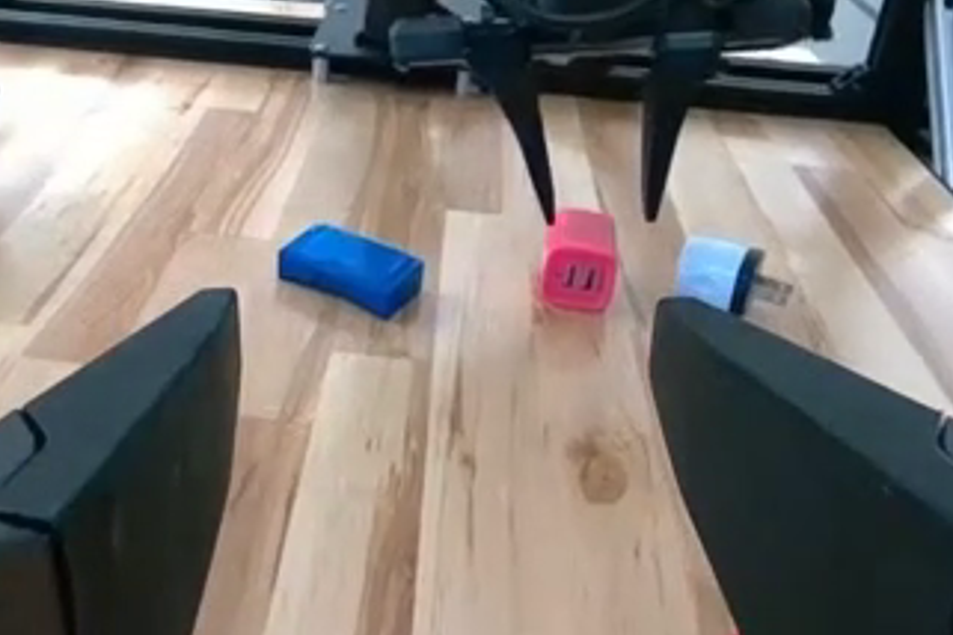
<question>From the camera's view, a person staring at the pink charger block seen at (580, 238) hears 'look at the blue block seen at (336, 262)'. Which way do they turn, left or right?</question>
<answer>Left.</answer>
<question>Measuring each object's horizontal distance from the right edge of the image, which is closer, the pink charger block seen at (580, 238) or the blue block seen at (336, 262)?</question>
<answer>The pink charger block.</answer>
